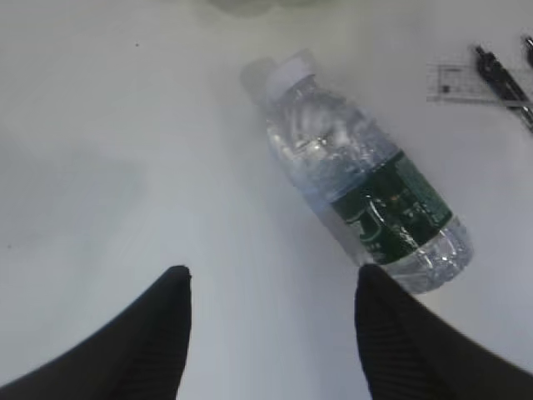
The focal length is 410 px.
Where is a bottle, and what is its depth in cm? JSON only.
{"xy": [362, 175], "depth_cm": 25.5}
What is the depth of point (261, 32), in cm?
31.6
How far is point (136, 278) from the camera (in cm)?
29.2
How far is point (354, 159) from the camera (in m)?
0.257
